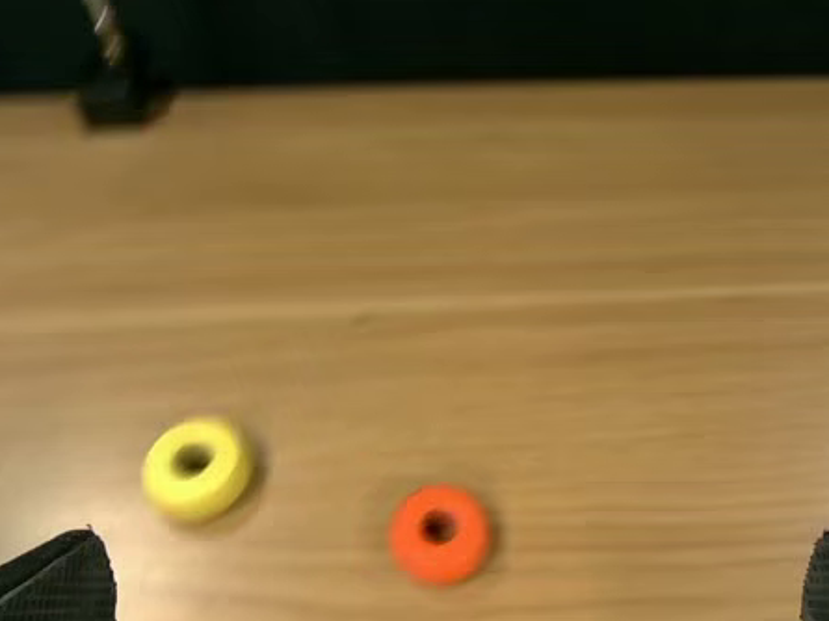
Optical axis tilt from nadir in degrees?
41

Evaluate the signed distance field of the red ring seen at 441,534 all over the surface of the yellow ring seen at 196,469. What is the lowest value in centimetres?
7.1

